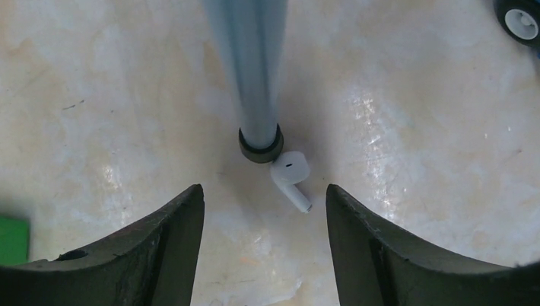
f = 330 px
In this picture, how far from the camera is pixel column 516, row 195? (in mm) It's 158 millimeters away.
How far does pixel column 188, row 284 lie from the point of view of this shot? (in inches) The depth is 4.7 inches.
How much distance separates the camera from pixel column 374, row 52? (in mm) It's about 149 millimeters away.
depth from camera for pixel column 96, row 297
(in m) Pixel column 96, row 297 sits about 0.056 meters away.
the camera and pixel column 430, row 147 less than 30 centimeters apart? yes
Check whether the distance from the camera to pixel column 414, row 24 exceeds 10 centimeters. yes
